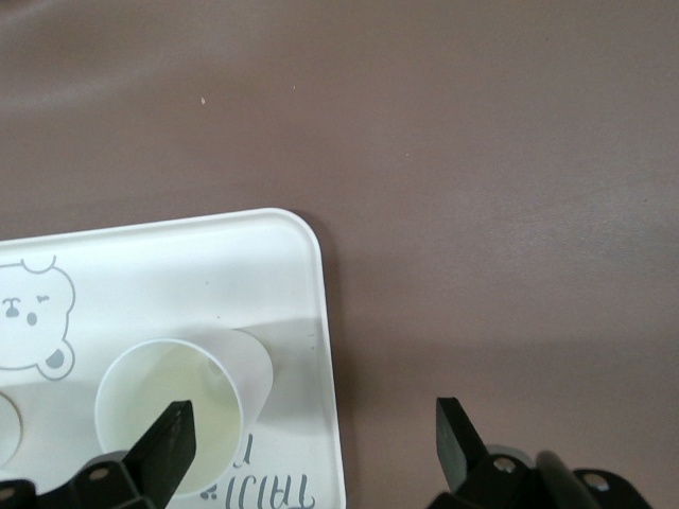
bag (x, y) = not in frame
point (169, 276) distance from viewpoint = 28.5 centimetres
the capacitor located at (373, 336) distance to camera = not in frame
estimated depth of point (289, 301) = 27.2 centimetres
cup in view = true
